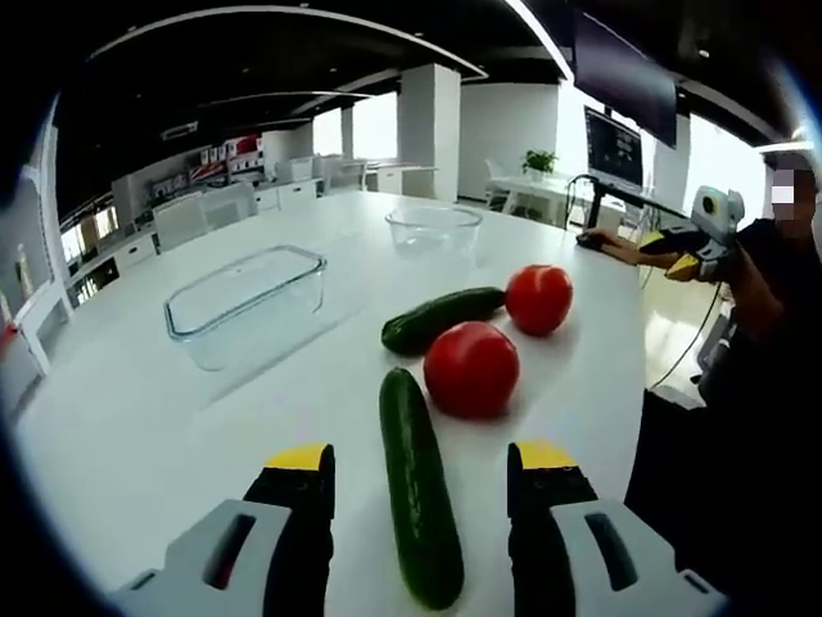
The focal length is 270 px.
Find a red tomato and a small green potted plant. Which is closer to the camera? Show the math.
Red tomato: pixel (472, 363), depth ≈ 17.2 cm
Small green potted plant: pixel (537, 163), depth ≈ 228.6 cm
Comparison: 17.2 < 228.6
Closer to the camera: red tomato
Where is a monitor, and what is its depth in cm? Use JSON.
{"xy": [614, 147], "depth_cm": 60.2}
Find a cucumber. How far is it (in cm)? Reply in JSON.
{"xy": [415, 469], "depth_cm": 12.9}
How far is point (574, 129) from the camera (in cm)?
299.0
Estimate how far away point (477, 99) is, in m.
3.65
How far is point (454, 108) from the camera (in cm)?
345.9
